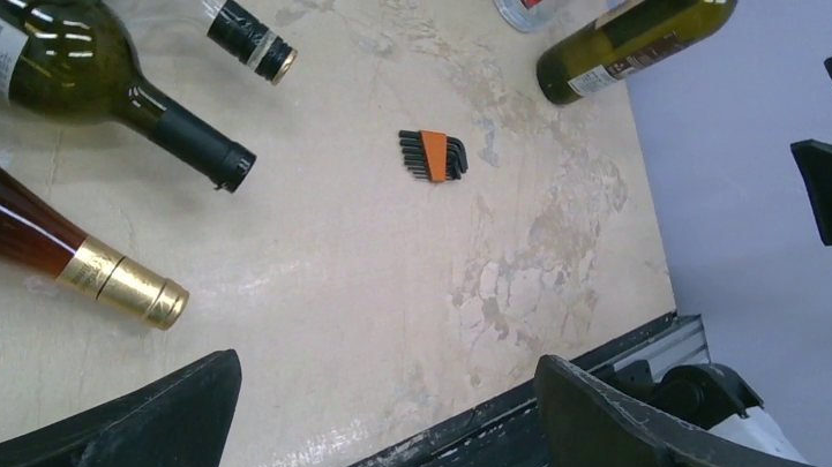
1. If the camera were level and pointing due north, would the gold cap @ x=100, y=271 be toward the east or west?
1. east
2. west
2
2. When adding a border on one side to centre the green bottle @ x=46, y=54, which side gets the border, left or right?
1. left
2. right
1
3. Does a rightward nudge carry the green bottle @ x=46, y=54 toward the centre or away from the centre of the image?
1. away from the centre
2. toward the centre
2
